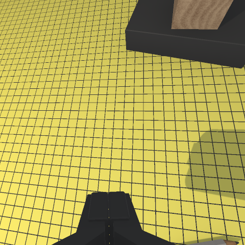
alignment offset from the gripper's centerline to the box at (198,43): Right by 0.111 m and up by 0.123 m.
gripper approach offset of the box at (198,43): 0.123 m.
